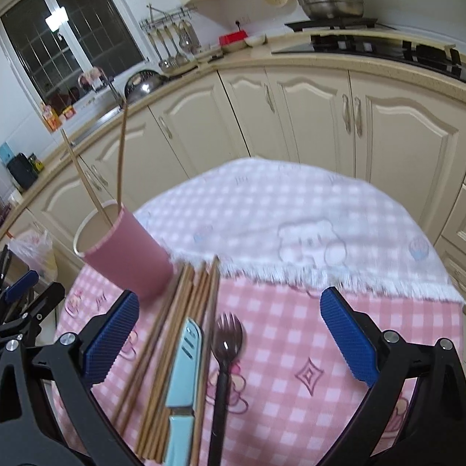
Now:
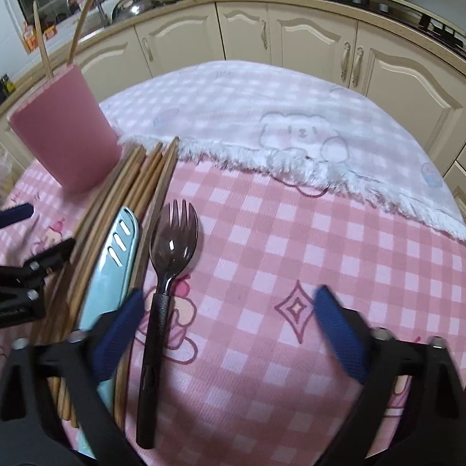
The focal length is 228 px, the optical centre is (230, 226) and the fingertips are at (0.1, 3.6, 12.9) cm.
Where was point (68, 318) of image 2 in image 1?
[152, 394]
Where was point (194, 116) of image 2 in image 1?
[226, 233]
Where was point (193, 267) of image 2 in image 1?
[241, 356]
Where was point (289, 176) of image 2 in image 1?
[301, 284]
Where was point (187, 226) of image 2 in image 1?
[234, 330]
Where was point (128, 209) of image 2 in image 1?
[192, 319]
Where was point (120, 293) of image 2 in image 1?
[194, 377]
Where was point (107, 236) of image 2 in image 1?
[179, 339]
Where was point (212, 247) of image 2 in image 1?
[252, 341]
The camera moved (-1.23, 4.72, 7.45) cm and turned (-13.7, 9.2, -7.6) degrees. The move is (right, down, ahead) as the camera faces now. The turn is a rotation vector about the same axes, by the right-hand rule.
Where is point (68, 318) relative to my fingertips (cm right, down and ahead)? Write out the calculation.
Same point in image 1: (152, 394)
Lens distortion: too large to triangulate
Estimated depth ≈ 12.3 cm
Right of the camera ≈ -11.7 cm
Down from the camera ≈ 6.7 cm
Offset = (right, down, depth) − fingertips = (-11.7, 6.7, 12.3) − (0.1, 3.6, 12.9) = (-11.8, 3.1, -0.6) cm
Would closing now pinch that exact spot? no
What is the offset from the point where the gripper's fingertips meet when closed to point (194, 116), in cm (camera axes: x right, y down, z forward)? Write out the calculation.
Same point in image 1: (226, 233)
Lens distortion: too large to triangulate
Estimated depth ≈ 21.0 cm
Right of the camera ≈ -3.6 cm
Down from the camera ≈ -11.1 cm
Offset = (right, down, depth) − fingertips = (-3.6, -11.1, 21.0) − (0.1, 3.6, 12.9) = (-3.7, -14.7, 8.1) cm
Would closing now pinch that exact spot? no
